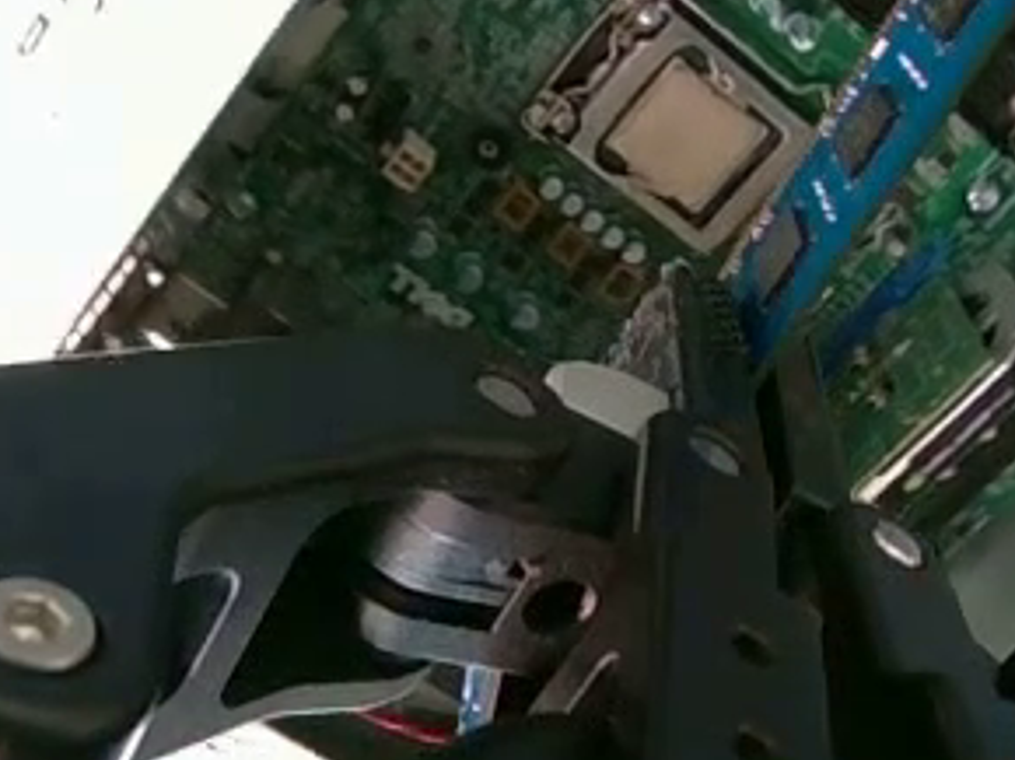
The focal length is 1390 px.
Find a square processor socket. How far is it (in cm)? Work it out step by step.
Location: (652, 99)
Opposite edges: (621, 191), (727, 47)
Apparent span = sqrt((727 - 621)**2 + (191 - 47)**2) = 179 px
Actual span ~ 4.6 cm
Distance from the camera = focal length * actual span / apparent span = 1390 * 4.6 / 179 = 35.7 cm
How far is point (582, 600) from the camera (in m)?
0.116
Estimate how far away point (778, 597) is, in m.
0.104
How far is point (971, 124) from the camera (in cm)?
37.2
